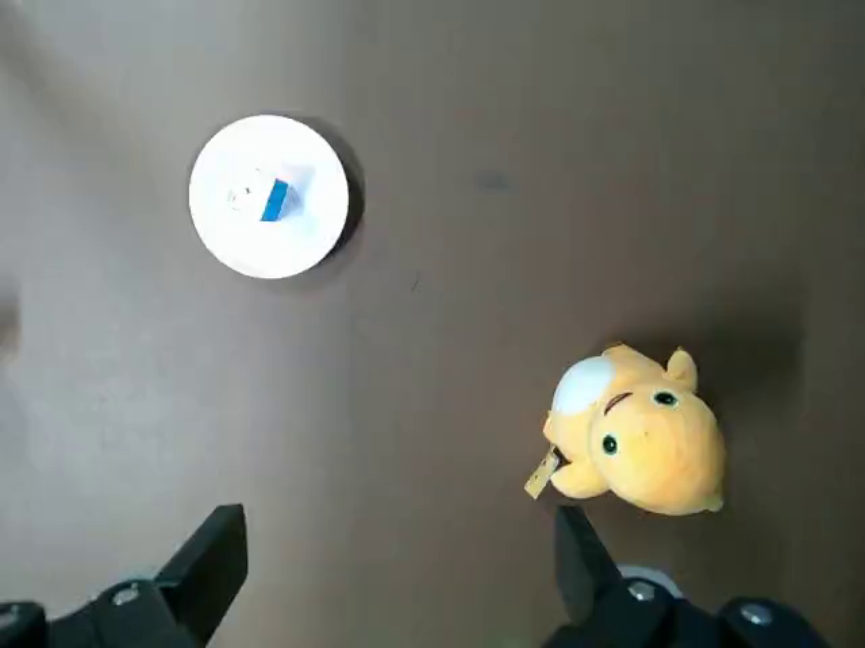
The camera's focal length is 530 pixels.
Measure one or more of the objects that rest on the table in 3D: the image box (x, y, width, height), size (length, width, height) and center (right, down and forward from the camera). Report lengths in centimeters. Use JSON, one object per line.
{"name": "yellow plush toy", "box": [526, 344, 200, 172], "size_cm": [17.8, 11.9, 22.9], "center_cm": [18.4, 10.9, 51.9]}
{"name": "white round plate", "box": [189, 115, 160, 164], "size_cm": [18.0, 17.9, 5.2], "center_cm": [-18.9, -14.5, 59.1]}

